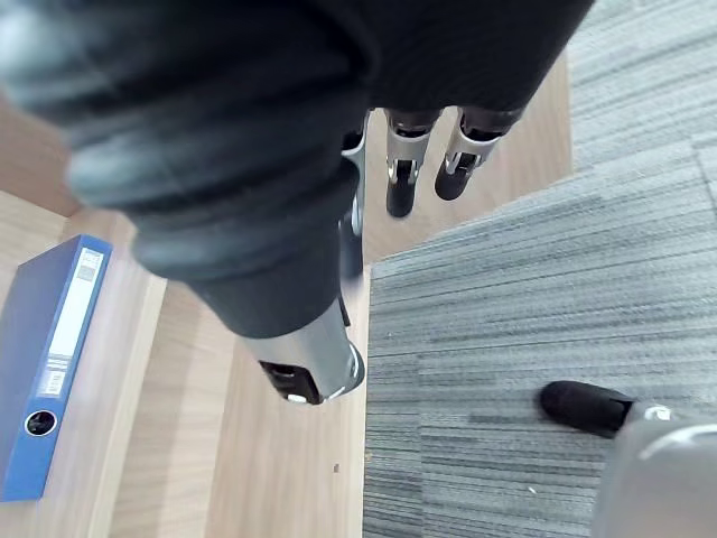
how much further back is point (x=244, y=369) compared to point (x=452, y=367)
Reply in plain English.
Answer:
Looks like 0.204 m.
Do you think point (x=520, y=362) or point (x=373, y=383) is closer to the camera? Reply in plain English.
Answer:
Going with point (x=520, y=362).
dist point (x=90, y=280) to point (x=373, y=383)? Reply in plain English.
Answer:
Around 0.523 m, point to point.
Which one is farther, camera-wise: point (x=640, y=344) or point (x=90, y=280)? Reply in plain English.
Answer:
My answer is point (x=640, y=344).
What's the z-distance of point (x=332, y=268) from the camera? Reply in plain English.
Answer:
Around 0.081 m.
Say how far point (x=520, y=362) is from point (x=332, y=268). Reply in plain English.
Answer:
It's about 0.592 m.
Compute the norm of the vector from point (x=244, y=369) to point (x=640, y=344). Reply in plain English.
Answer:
That's roughly 0.781 m.
